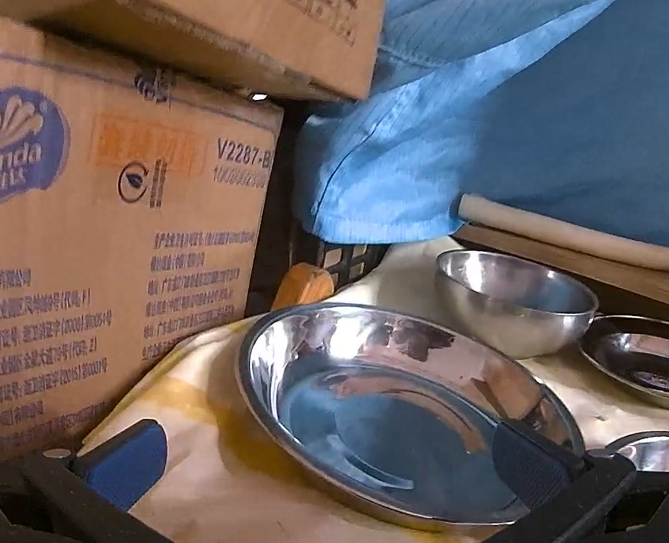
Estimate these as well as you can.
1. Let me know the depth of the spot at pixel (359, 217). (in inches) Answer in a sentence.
The spot at pixel (359, 217) is at a depth of 13.7 in.
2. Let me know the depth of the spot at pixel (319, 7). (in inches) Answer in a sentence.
The spot at pixel (319, 7) is at a depth of 7.8 in.
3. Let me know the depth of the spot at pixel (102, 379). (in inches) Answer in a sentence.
The spot at pixel (102, 379) is at a depth of 7.5 in.
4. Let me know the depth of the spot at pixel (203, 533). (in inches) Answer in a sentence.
The spot at pixel (203, 533) is at a depth of 5.4 in.
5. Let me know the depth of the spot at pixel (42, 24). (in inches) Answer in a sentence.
The spot at pixel (42, 24) is at a depth of 5.3 in.
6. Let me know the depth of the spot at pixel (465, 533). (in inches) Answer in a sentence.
The spot at pixel (465, 533) is at a depth of 6.4 in.
